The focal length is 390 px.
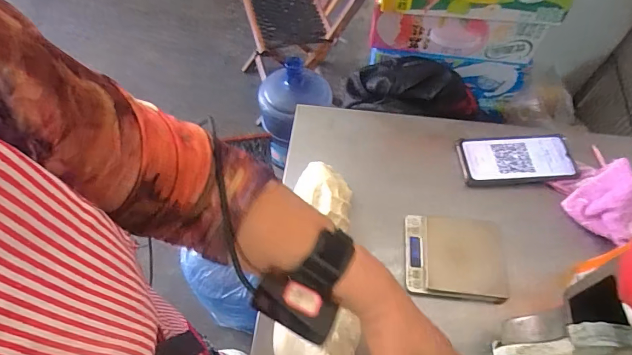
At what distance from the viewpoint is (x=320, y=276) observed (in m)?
0.331

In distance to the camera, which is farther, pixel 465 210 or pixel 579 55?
pixel 579 55

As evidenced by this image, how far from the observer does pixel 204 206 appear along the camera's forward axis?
0.326m

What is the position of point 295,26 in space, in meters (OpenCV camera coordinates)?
(-0.074, -0.539, 1.403)

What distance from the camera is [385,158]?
593 millimetres

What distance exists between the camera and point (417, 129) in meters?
0.613

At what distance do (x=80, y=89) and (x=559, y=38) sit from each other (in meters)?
1.196

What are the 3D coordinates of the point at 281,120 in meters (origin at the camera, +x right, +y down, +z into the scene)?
(-0.109, -0.179, 1.240)

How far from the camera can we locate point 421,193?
56.7 cm

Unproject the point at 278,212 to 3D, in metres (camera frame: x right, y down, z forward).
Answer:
(-0.033, 0.030, 0.341)

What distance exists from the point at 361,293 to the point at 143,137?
8.24 inches

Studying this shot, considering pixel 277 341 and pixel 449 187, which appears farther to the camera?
pixel 449 187

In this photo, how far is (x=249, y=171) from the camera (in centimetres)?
33.6

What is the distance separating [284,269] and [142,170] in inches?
5.55

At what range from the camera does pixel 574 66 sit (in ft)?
3.588

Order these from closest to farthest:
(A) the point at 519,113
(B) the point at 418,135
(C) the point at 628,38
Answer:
(B) the point at 418,135
(A) the point at 519,113
(C) the point at 628,38

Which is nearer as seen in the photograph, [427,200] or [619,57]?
[427,200]

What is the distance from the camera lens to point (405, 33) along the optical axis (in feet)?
2.775

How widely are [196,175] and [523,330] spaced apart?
1.179ft

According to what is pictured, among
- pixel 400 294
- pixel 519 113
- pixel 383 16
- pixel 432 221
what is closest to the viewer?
pixel 400 294

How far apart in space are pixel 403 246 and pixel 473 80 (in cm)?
58.1

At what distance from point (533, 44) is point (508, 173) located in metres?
0.420

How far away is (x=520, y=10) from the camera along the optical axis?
2.468 ft
